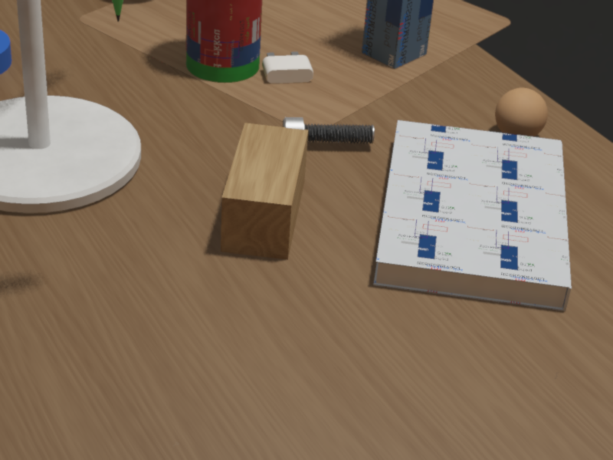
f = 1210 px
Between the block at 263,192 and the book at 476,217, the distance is 157 mm.
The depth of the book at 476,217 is 874 mm.
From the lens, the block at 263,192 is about 838 mm away.
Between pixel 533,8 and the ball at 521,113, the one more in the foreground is the ball at 521,113.
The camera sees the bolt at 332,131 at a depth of 965 mm.
